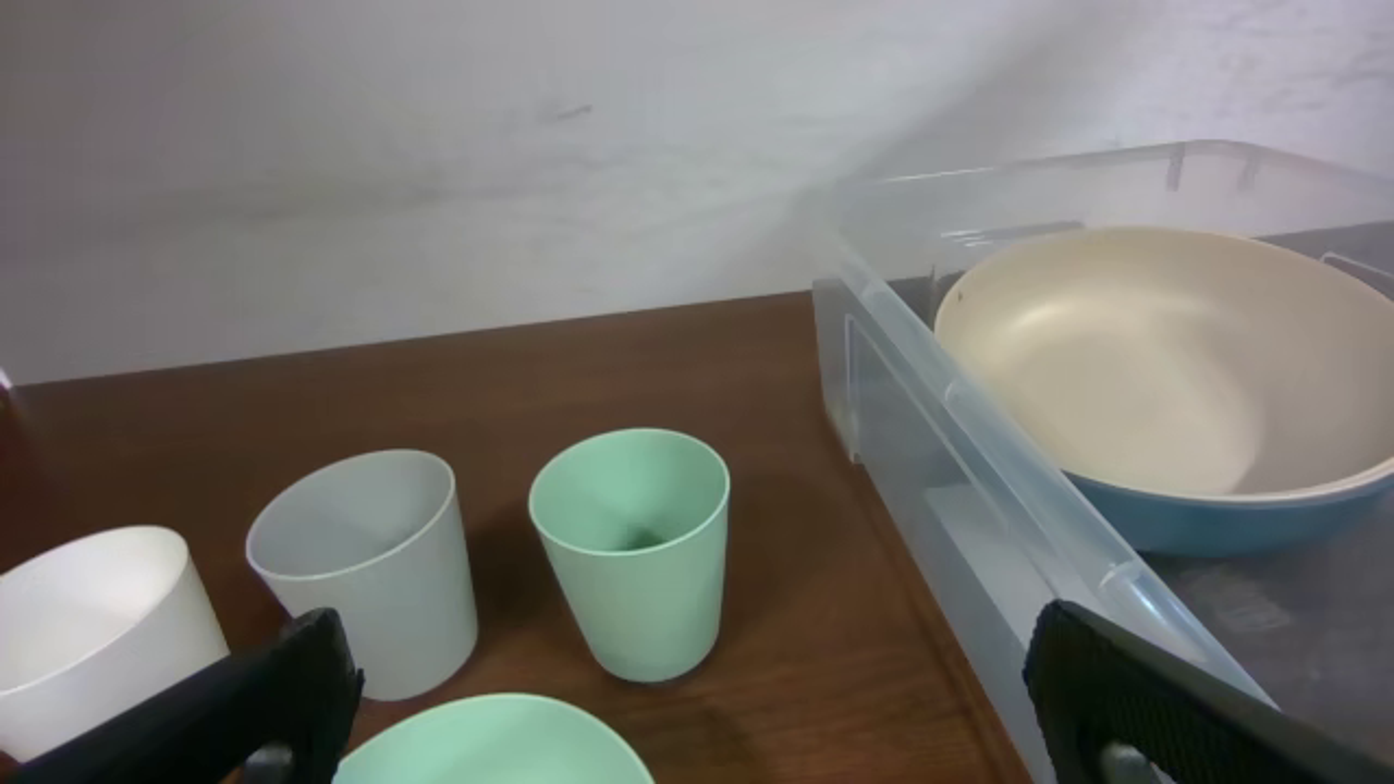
(1) Which way would a fan aimed from the white cup located at 356,541 at the mint-green cup located at 632,491 push the air, left or right as seen by the camera?
(A) left
(B) right
Solution: (B) right
(2) Picture this frame reflected across its horizontal center line. On which side of the mint-green cup located at 632,491, left or right, does the white cup located at 356,541 land?
(A) right
(B) left
Solution: (B) left
